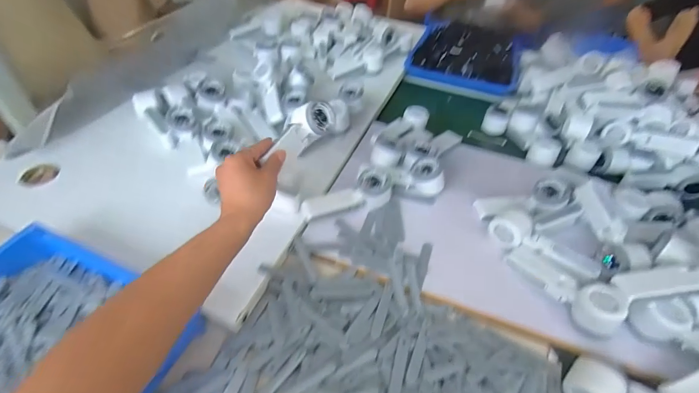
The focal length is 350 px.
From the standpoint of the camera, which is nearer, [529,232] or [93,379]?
[93,379]

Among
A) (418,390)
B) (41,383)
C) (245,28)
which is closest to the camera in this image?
(41,383)

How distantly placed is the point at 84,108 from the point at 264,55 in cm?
44.0

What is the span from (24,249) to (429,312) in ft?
1.93

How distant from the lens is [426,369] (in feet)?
1.52

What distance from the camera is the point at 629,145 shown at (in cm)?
76.7

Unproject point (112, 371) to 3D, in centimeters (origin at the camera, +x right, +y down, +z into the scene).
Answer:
(-18.2, 13.4, 26.9)

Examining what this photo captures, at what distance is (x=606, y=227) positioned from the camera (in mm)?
565

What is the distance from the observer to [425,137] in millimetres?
778

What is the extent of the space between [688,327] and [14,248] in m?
0.93

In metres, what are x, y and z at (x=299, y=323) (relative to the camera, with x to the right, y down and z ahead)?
(-0.071, 0.180, 0.493)

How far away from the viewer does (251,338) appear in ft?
1.58

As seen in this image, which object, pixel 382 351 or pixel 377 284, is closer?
pixel 382 351

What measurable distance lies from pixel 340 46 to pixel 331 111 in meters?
0.47

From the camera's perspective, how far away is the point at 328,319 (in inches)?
19.68

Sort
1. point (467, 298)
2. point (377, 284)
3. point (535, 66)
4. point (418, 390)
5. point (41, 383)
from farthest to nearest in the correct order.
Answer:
point (535, 66)
point (467, 298)
point (377, 284)
point (418, 390)
point (41, 383)

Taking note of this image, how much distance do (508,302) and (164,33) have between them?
101.5cm

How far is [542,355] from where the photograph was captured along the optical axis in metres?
0.49

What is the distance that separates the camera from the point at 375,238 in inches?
23.39

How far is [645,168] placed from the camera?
2.413ft

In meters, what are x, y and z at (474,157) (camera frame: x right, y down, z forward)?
(0.276, -0.087, 0.775)

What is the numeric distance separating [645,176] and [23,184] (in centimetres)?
120.4

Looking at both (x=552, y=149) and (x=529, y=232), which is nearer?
(x=529, y=232)
